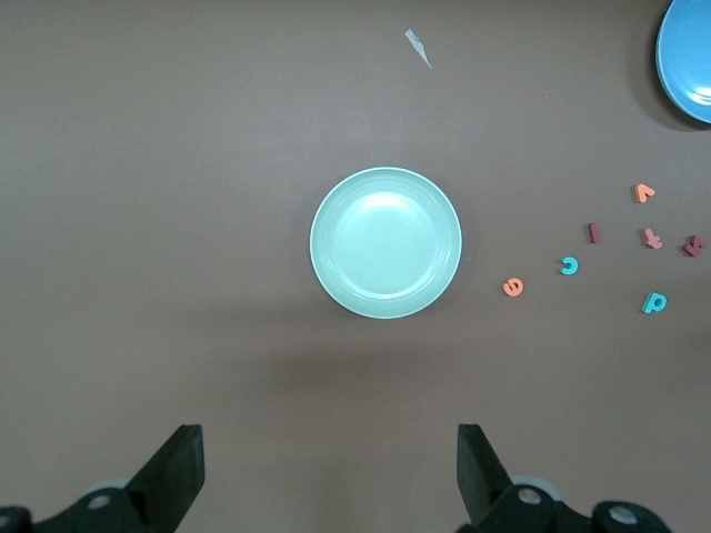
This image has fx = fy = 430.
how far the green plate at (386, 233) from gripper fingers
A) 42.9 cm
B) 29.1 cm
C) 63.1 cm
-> A
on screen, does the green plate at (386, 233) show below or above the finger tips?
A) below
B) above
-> B
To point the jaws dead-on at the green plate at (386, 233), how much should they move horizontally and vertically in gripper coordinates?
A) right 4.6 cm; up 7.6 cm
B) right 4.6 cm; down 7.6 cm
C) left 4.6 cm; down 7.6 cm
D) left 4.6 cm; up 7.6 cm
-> A
